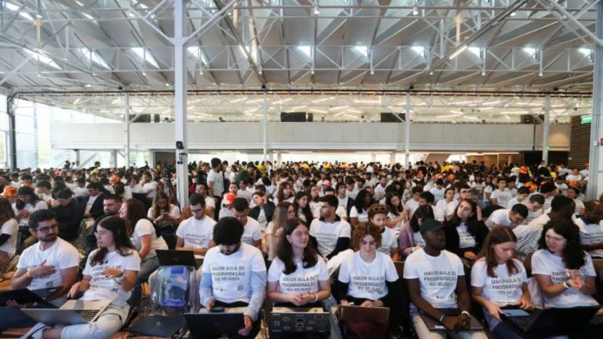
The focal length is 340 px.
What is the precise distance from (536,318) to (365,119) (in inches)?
956

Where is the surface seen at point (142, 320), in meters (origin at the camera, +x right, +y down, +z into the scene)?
(-1.66, 1.58, 3.60)

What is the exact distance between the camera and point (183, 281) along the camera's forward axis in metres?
3.77

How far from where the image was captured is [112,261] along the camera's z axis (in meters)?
3.54

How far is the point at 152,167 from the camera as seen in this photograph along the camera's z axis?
25.4 m

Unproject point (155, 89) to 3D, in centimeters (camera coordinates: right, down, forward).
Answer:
(-851, -469, 2014)

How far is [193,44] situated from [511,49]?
13.6 metres

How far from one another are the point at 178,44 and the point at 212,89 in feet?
39.1

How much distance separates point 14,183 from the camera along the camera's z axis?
33.8 ft

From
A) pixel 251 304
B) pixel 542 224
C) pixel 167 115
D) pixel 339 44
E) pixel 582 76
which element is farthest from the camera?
pixel 167 115

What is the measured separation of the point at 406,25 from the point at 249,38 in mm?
5767

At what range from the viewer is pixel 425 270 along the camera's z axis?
334cm

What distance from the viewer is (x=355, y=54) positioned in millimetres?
15625

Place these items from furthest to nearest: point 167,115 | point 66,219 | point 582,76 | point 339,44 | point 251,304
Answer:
point 167,115 > point 582,76 > point 339,44 > point 66,219 > point 251,304

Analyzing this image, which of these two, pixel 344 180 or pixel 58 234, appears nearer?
pixel 58 234

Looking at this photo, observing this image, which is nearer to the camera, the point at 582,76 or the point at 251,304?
the point at 251,304

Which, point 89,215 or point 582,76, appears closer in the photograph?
point 89,215

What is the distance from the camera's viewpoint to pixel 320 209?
5.10 metres

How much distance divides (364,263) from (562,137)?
24448 mm

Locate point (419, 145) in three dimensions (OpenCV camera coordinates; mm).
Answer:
(7281, -1497, 21281)

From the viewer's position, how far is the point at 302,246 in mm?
3305

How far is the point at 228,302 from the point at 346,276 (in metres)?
1.16

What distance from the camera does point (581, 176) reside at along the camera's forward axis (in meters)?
13.6
